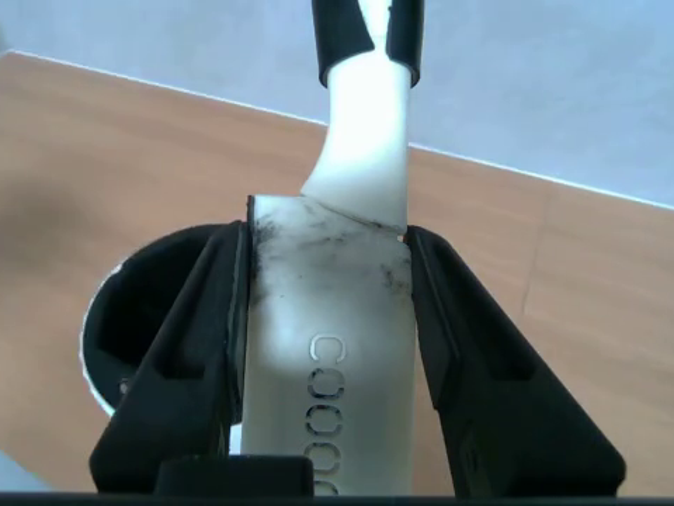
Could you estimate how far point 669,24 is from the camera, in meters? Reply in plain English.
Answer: Approximately 0.489 meters.
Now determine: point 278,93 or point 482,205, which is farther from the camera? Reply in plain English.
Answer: That would be point 278,93.
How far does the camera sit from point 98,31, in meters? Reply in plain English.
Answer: 0.801 meters from the camera.
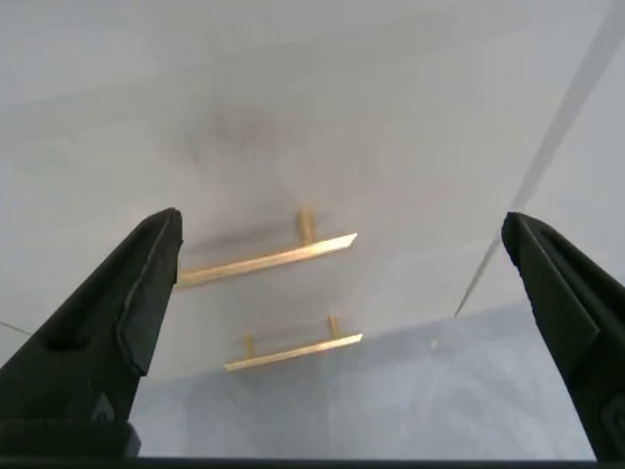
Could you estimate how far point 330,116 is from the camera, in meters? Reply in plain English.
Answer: Approximately 0.205 meters.
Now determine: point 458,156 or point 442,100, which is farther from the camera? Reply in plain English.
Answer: That would be point 458,156.
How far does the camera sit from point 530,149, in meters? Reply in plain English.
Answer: 0.260 meters from the camera.
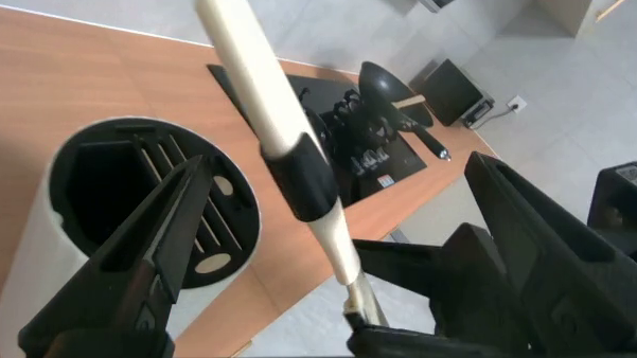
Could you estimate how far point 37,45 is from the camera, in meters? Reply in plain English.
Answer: Approximately 0.473 meters.
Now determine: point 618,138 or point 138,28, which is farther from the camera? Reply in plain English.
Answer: That would be point 618,138.
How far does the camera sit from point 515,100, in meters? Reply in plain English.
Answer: 1.599 meters from the camera.
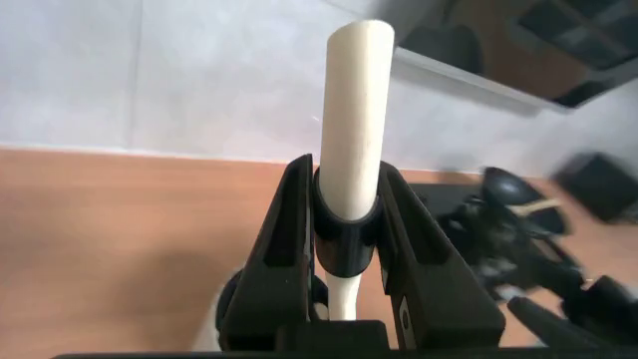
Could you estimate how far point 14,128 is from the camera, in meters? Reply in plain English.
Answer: Approximately 0.587 meters.
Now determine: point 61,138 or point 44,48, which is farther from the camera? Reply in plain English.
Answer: That would be point 61,138.
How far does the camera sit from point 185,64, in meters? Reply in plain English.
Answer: 0.623 meters from the camera.
